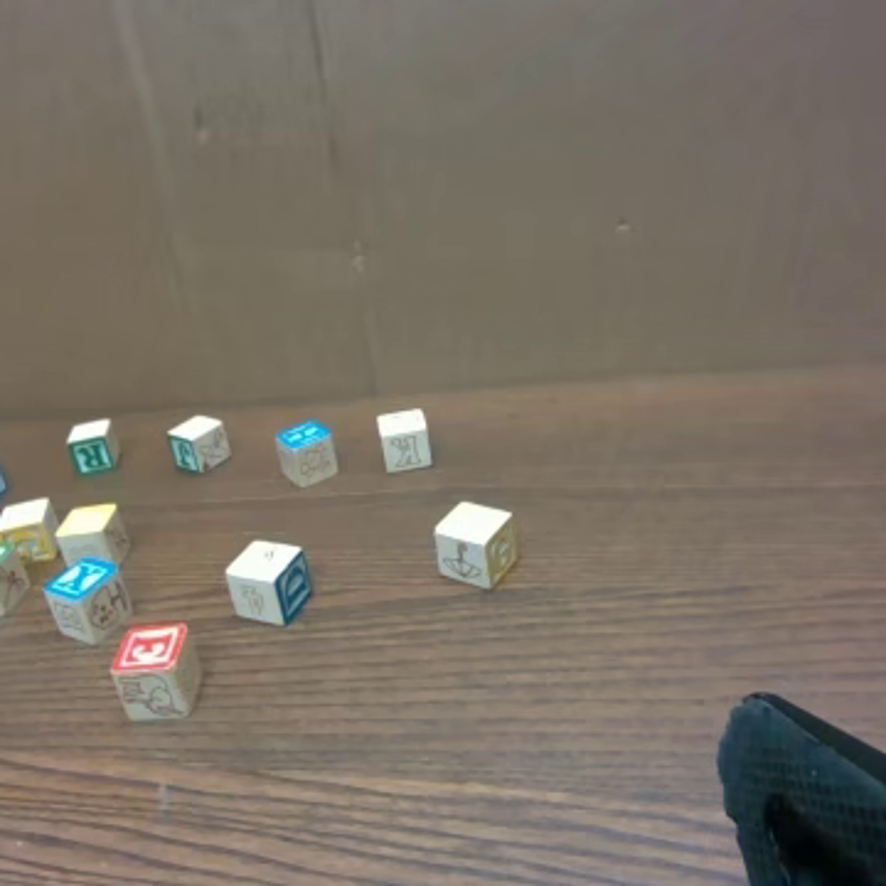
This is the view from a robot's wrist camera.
If your eyes travel up the frame, which of the teal-faced cube at [89, 599] or the pale cream cube at [402, 427] is the final one they meet?
=> the pale cream cube
If the pale cream cube at [402, 427] stays put and the teal-faced cube at [89, 599] is nudged so they separate, which way is the teal-faced cube at [89, 599] nudged, left or right, as the camera sees it?
=> left
If you numbered the pale cream cube at [402, 427] and the teal-faced cube at [89, 599] from left to right, which would get number 1: the teal-faced cube at [89, 599] or the pale cream cube at [402, 427]?
=> the teal-faced cube
